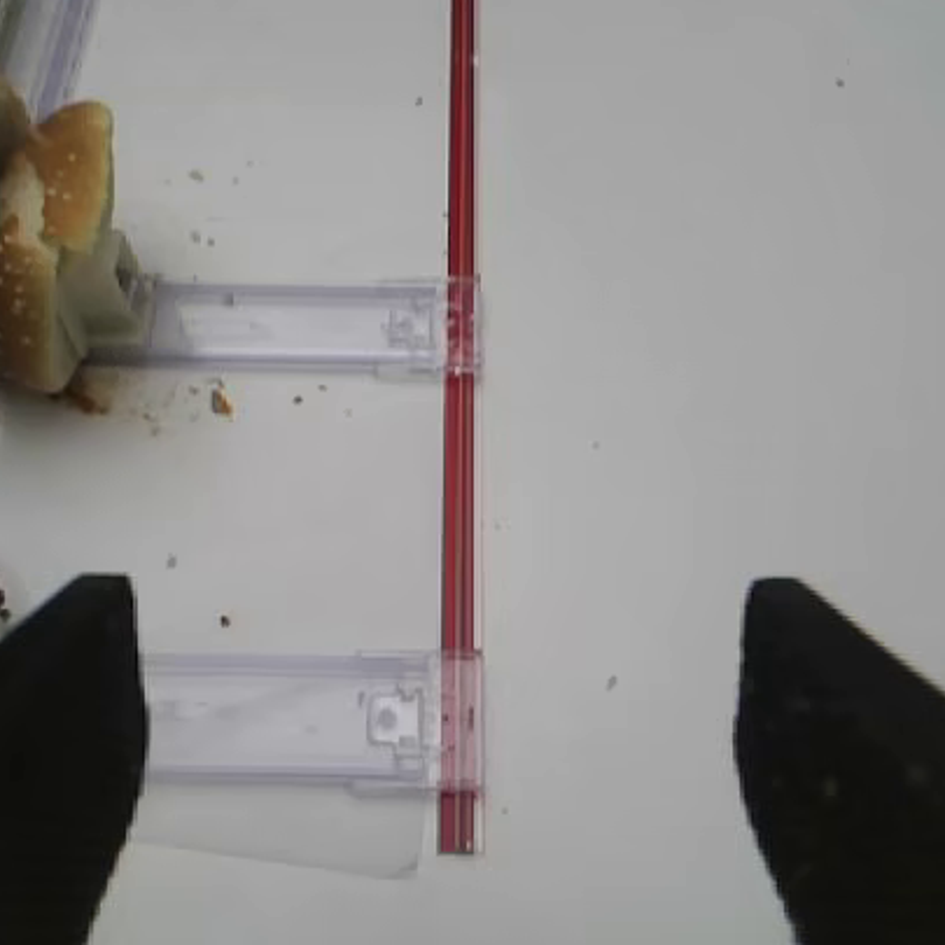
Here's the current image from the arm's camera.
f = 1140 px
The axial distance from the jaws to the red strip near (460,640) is 183 millimeters.
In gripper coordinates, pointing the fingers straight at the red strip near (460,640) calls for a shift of 7 millimeters right and 130 millimeters down.
